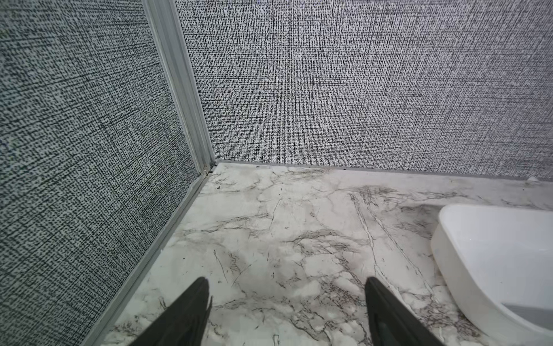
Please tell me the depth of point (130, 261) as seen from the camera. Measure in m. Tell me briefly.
In camera coordinates, point (130, 261) has a depth of 0.348 meters.
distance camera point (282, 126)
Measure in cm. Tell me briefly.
Seen from the camera, point (282, 126) lies at a depth of 47.9 centimeters.
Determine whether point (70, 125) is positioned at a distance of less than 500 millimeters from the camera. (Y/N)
Y
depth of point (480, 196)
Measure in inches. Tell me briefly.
Seen from the camera, point (480, 196) lies at a depth of 15.4 inches.
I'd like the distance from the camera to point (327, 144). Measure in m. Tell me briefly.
From the lens, point (327, 144) is about 0.488 meters away.
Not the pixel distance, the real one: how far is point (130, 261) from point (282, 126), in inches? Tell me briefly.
Measured in 3D, the distance from point (130, 261) to point (282, 126) is 15.7 inches.
